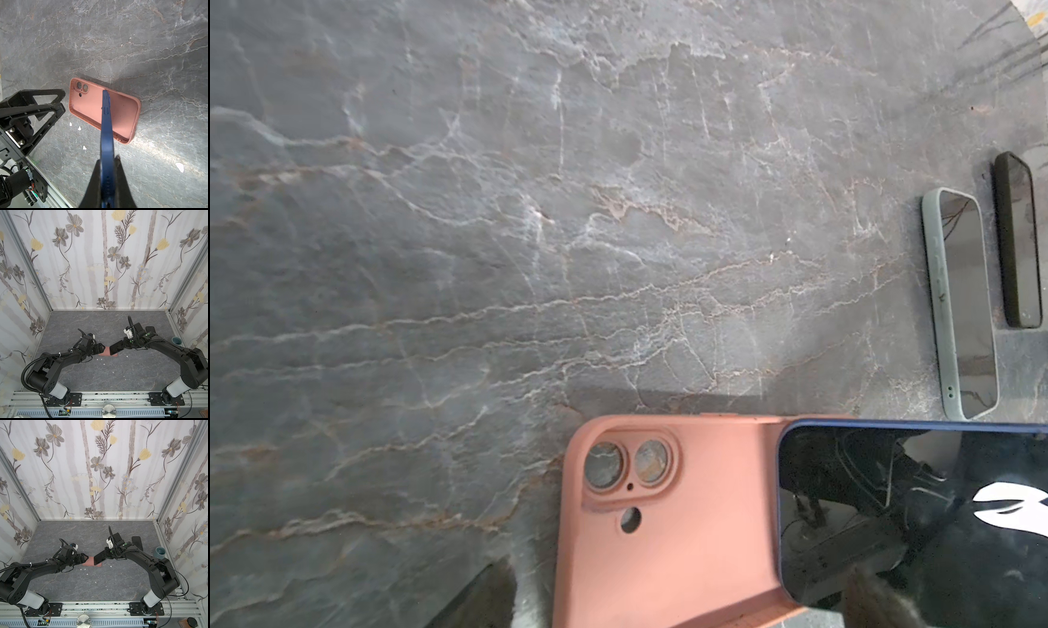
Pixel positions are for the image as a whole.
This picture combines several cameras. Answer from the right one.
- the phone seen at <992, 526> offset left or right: right 0.109m
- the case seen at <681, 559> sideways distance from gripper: right 0.002m
